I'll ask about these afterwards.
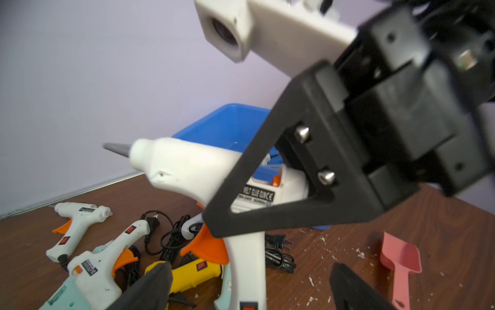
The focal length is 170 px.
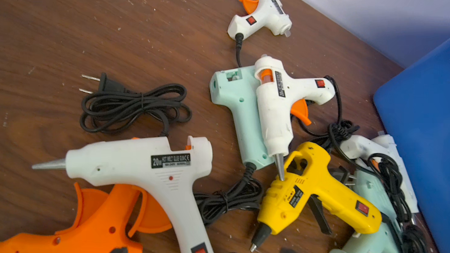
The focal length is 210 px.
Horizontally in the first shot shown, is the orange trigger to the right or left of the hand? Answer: Left
